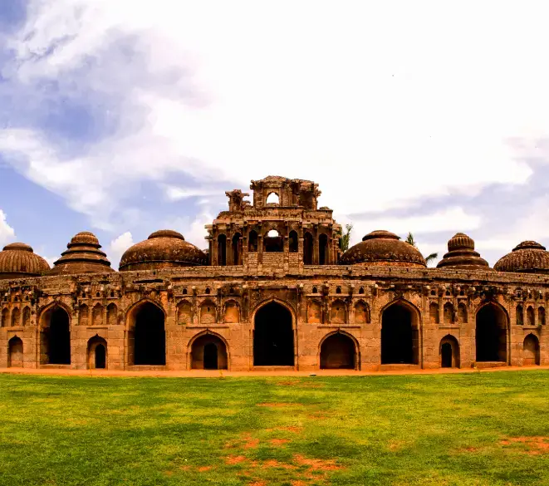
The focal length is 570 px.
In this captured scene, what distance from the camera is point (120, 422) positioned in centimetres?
1591

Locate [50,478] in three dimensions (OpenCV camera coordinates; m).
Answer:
(-4.21, 4.41, 10.62)

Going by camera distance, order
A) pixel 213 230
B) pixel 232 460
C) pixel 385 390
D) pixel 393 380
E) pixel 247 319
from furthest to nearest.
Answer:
pixel 213 230, pixel 247 319, pixel 393 380, pixel 385 390, pixel 232 460

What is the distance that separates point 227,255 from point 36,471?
33.1 meters

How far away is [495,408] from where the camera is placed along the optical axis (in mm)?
18078

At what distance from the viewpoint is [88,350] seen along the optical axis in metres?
36.1

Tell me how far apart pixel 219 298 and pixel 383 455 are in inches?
894

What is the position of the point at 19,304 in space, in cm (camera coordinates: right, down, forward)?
(-1742, 420, 3866)

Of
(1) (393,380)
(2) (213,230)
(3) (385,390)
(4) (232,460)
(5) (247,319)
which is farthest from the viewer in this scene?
(2) (213,230)

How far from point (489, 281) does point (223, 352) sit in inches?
701

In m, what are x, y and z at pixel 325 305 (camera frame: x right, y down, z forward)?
(3.09, 3.74, 33.97)

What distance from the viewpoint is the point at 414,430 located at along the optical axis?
47.9 ft

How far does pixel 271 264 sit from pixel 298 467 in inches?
919

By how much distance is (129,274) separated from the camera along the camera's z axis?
1401 inches

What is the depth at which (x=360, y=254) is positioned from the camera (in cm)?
4494

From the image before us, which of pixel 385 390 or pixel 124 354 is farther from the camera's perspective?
pixel 124 354

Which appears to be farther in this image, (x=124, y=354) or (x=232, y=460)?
(x=124, y=354)

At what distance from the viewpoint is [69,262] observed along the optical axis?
46.9m

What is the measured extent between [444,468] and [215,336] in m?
24.3

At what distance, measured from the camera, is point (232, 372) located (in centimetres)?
3269

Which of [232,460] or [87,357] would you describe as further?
[87,357]

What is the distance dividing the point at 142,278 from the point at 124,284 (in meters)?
1.19

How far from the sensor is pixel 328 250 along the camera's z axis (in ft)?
146
